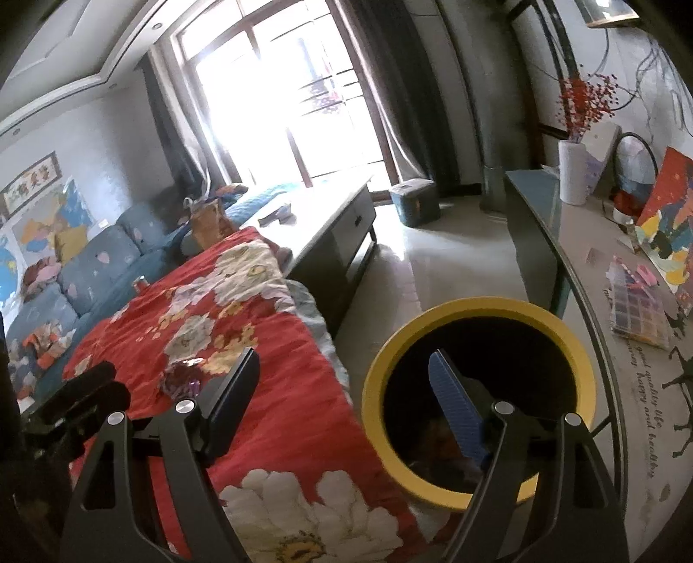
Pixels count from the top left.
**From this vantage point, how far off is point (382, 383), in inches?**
roughly 11.5 in

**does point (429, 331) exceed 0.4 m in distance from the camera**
no

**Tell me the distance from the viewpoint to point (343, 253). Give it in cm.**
roughly 116.3 cm

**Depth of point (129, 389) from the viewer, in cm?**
roughly 30.4 cm

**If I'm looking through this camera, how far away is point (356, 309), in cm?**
roughly 122.4 cm

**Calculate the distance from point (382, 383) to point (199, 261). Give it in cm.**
roughly 61.7 cm

